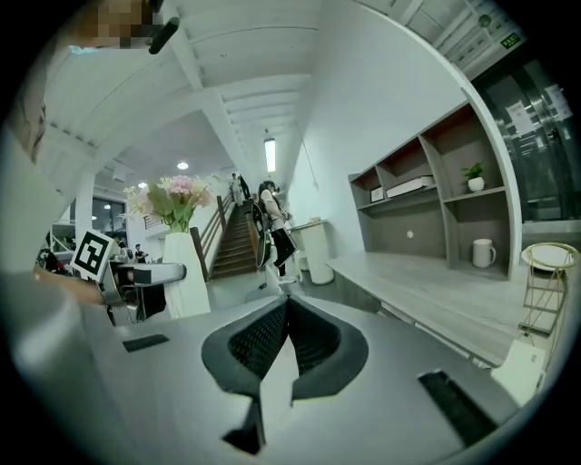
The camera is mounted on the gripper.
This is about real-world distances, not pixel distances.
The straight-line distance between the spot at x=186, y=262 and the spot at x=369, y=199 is 1.10 m.
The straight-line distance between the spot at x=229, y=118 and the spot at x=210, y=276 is 3.16 m.
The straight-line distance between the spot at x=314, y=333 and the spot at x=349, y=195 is 1.34 m.
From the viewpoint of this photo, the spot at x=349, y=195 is 1.23 m away.
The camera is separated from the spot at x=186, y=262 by 0.19 m.
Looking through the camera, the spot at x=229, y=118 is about 1.57 m away.
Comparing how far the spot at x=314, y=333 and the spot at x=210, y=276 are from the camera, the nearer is the spot at x=314, y=333.
